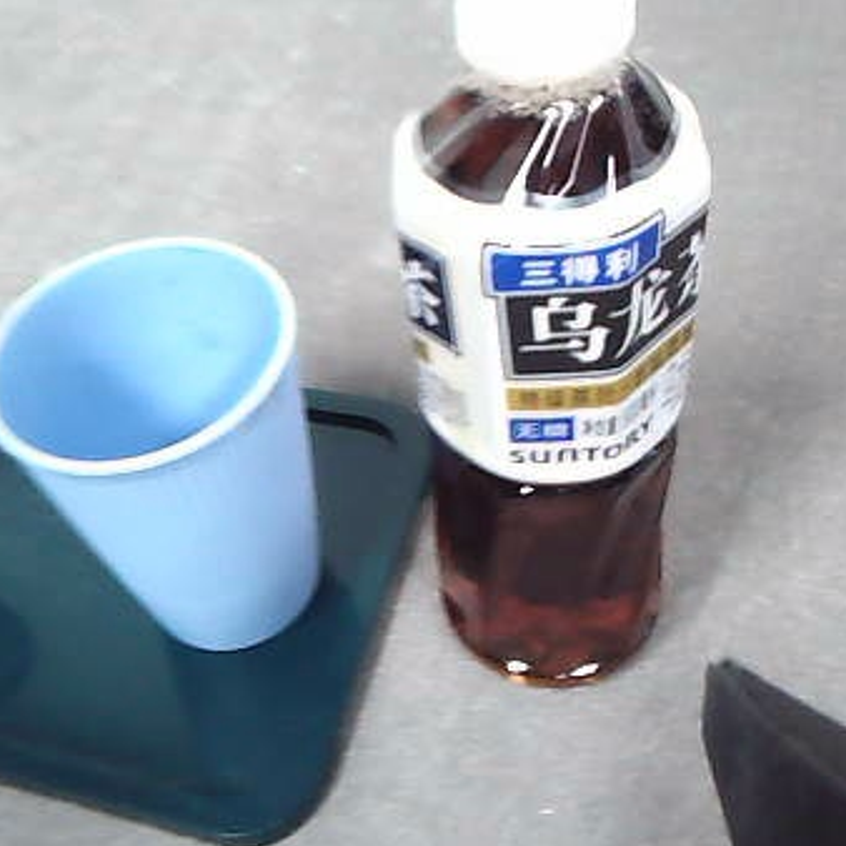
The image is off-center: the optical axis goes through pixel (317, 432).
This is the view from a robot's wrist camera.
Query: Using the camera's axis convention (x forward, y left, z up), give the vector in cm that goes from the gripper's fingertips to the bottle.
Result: (7.6, -4.0, 7.3)
